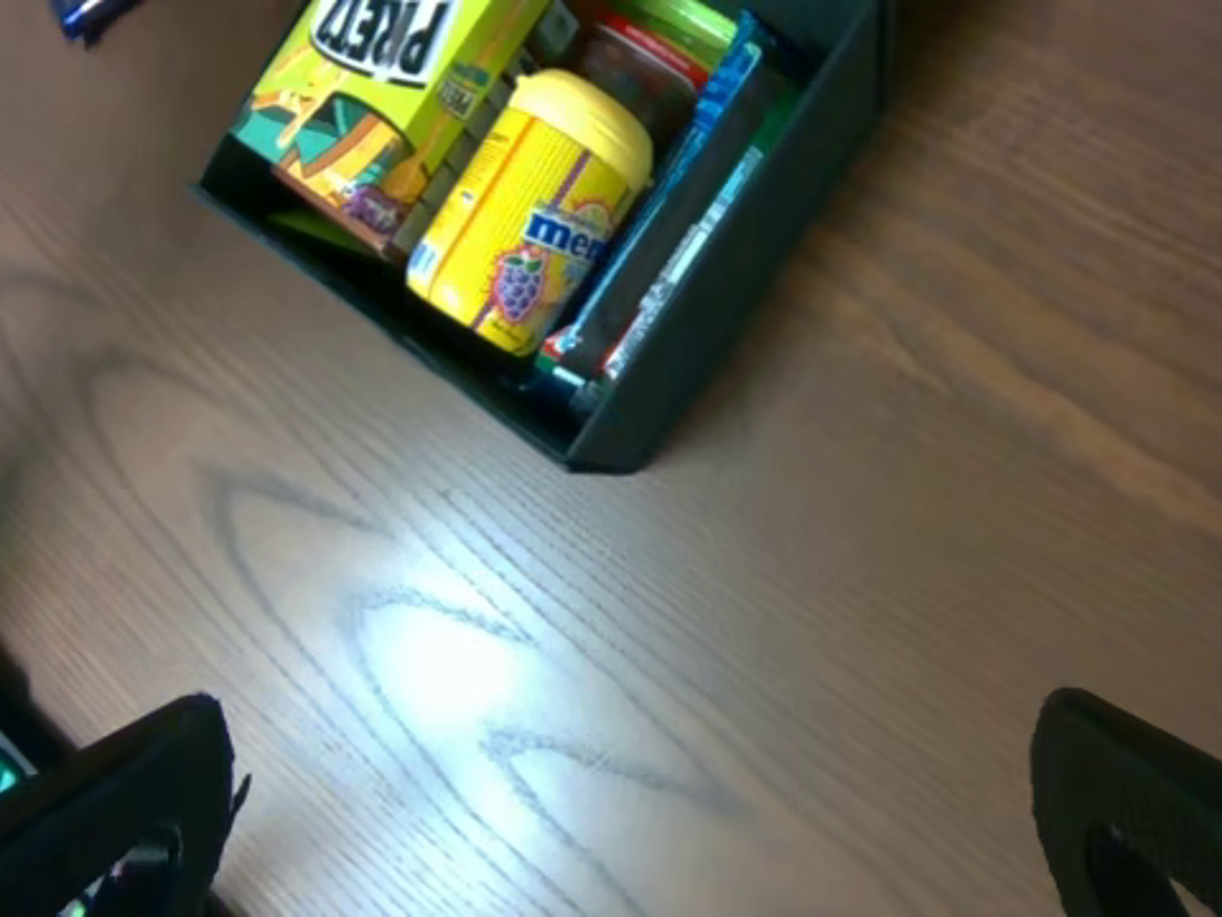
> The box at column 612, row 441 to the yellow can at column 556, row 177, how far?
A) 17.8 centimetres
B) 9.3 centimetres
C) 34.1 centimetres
B) 9.3 centimetres
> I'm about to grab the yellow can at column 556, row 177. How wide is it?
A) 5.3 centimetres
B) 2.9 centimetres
A) 5.3 centimetres
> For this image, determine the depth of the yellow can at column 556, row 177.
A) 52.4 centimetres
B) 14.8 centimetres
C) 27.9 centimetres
C) 27.9 centimetres
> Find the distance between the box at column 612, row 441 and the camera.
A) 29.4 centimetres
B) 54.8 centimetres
A) 29.4 centimetres
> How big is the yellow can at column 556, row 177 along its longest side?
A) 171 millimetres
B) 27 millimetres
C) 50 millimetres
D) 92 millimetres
D) 92 millimetres
